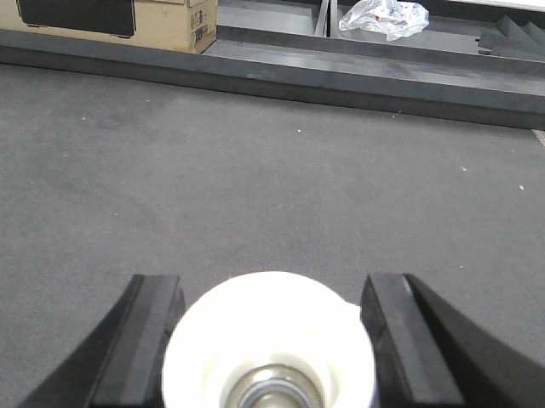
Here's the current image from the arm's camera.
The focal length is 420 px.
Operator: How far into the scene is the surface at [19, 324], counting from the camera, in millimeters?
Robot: About 462 mm.
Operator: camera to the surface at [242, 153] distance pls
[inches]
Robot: Somewhere near 29.9 in.
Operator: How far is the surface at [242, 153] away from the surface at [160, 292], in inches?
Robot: Best guess: 26.1 in.
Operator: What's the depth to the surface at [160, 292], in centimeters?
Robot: I'd say 10.4 cm.
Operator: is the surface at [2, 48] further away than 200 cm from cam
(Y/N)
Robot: N
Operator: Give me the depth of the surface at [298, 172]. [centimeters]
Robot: About 73.0 cm.
